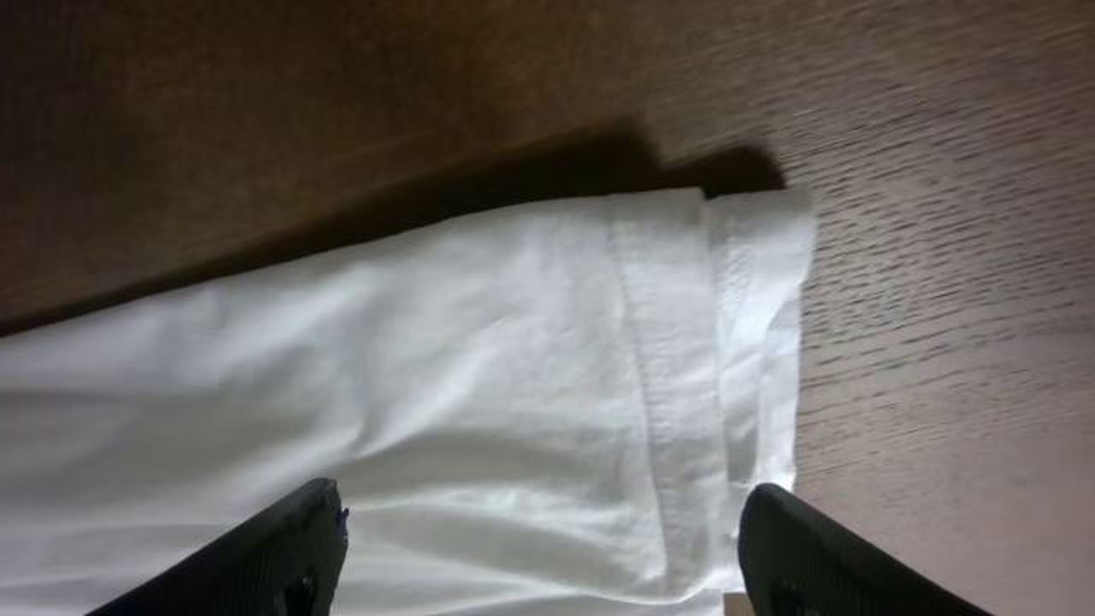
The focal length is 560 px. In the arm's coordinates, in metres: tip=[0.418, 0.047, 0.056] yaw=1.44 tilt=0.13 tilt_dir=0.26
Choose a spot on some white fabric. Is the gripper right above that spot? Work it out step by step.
White fabric: pixel (519, 365)
Going straight down, the gripper lands at: (532, 326)
Offset right in the picture ~ -0.004 m
Offset up in the picture ~ -0.013 m
Picture right, in the arm's axes = (cos(yaw), sin(yaw)) = (cos(1.44), sin(1.44)) = (0.130, 0.991)
Picture up, in the arm's axes = (-sin(yaw), cos(yaw)) = (-0.991, 0.130)
Move = offset right * picture right + offset up * picture up = -0.004 * (0.130, 0.991) + (-0.013) * (-0.991, 0.130) = (0.012, -0.006) m
New position = tip + move = (0.418, 0.047) + (0.012, -0.006) = (0.430, 0.041) m
Length of the move = sqrt(0.012**2 + (-0.006)**2) = 0.013 m
Lined up (within 0.02 m)? 0.013 < 0.02, so yes
